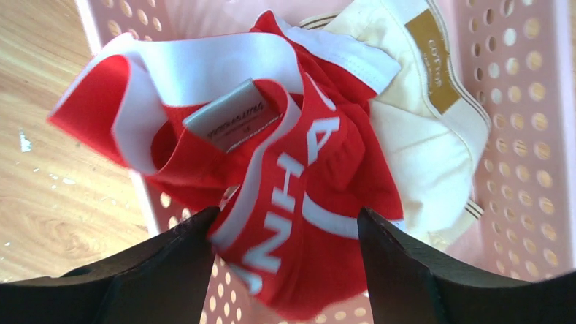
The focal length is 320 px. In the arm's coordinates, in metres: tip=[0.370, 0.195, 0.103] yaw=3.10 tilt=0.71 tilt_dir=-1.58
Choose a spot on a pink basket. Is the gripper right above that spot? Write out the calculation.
Pink basket: pixel (535, 110)
Going straight down, the gripper lands at: (289, 214)
Error right in the image ≈ 0.123 m
Error up in the image ≈ 0.049 m
Image right, in the arm's axes = (cos(yaw), sin(yaw)) = (cos(3.10), sin(3.10)) = (-0.999, 0.042)
Image up, in the arm's axes = (-sin(yaw), cos(yaw)) = (-0.042, -0.999)
Move = error right × image right + error up × image up = 0.123 × (-0.999, 0.042) + 0.049 × (-0.042, -0.999) = (-0.125, -0.044) m
Target = tip + move = (0.370, 0.195) + (-0.125, -0.044) = (0.245, 0.151) m
Distance to move = √((-0.125)² + (-0.044)²) = 0.133 m
Lined up (within 0.02 m)? 0.133 ≥ 0.02, so no
